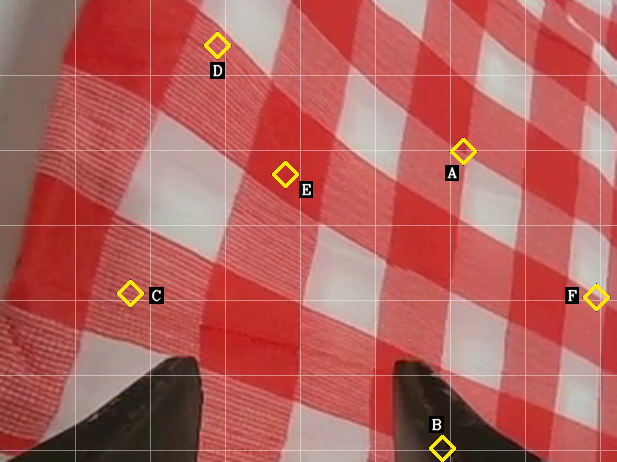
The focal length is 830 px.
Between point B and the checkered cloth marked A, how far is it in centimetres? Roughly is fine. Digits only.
21
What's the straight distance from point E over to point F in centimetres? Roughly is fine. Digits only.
17
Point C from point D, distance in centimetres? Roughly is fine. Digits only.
7
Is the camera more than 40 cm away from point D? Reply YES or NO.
NO
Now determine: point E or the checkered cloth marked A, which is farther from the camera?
checkered cloth marked A
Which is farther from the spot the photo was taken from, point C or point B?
point C
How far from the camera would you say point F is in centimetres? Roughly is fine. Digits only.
34
